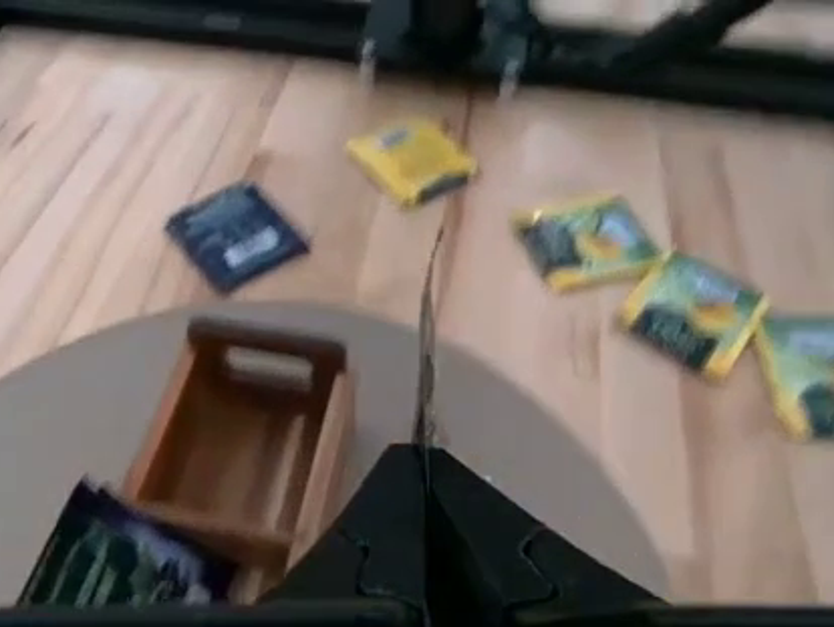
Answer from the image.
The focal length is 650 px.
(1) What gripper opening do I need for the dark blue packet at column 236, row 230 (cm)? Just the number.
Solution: 6.5
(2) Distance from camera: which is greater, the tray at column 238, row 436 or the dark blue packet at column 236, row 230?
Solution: dark blue packet
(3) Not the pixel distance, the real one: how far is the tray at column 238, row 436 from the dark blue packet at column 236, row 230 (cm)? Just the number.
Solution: 14.6
